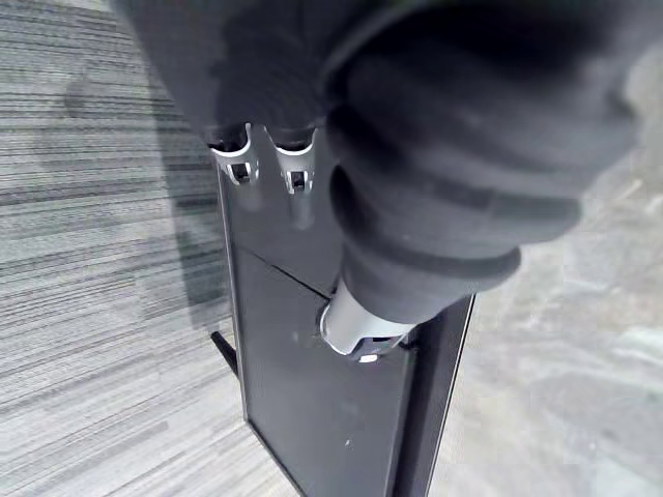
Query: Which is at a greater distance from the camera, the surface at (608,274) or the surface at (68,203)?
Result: Of the surface at (608,274) and the surface at (68,203), the one with the larger depth is the surface at (68,203).
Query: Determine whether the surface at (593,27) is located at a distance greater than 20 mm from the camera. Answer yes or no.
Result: yes
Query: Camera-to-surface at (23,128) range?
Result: In this image, the depth of the surface at (23,128) is roughly 429 mm.
